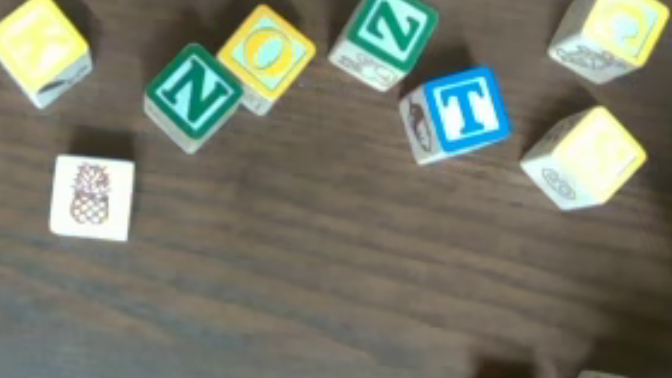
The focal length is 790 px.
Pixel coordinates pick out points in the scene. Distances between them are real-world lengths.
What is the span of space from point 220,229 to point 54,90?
0.09m

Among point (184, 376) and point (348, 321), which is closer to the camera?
point (184, 376)

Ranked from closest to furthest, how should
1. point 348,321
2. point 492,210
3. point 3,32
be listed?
point 3,32, point 348,321, point 492,210

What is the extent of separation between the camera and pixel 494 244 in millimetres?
362

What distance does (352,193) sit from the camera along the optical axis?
13.73 inches

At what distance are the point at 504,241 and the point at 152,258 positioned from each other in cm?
15.4

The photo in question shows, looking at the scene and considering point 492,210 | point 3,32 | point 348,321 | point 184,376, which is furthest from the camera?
point 492,210

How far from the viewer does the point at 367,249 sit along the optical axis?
1.140 feet

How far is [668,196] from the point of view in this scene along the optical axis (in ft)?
1.26

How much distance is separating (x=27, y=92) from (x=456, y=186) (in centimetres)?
18.8

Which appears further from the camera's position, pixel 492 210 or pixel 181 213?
pixel 492 210

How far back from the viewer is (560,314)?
14.39 inches

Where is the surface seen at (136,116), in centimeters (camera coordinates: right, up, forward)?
(-8.6, 3.1, 32.9)

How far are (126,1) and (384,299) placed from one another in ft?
0.56

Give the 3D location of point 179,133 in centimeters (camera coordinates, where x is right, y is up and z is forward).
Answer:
(-6.4, 2.2, 31.3)

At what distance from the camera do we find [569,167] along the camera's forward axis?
1.122 ft

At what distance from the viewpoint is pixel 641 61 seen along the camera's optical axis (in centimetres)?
35.5

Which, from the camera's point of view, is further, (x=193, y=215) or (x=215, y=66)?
(x=193, y=215)

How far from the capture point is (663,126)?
38.9 cm

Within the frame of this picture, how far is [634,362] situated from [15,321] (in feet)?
0.89

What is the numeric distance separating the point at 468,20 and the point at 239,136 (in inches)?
4.60

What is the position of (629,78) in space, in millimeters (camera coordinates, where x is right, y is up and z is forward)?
(129, 49, 388)

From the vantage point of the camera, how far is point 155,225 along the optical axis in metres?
0.33
